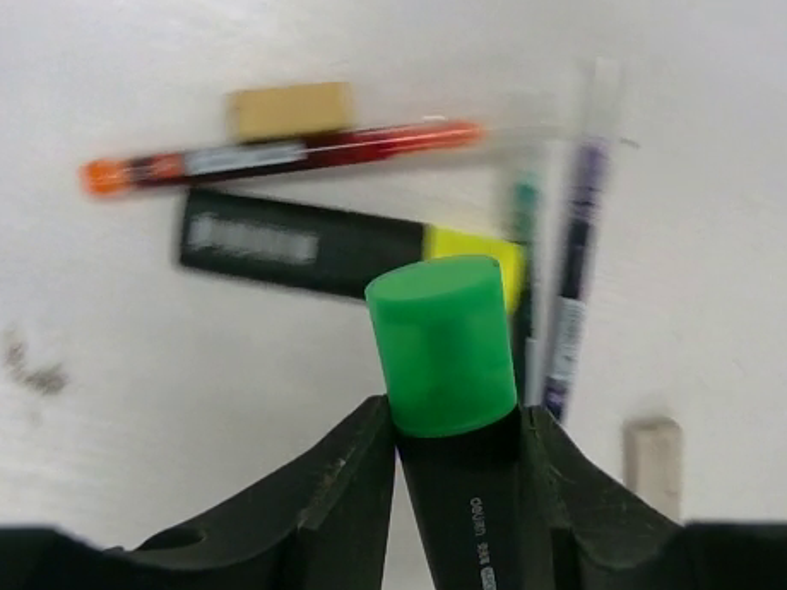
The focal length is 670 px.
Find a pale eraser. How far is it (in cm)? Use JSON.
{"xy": [289, 110], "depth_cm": 18.2}
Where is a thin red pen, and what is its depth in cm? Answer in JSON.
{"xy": [281, 158], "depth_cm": 19.0}
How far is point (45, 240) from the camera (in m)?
0.185
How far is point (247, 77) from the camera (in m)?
0.195
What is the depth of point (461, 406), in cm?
12.9
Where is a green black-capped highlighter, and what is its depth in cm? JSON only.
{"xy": [449, 431], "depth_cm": 13.1}
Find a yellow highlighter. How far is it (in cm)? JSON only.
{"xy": [341, 247], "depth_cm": 20.0}
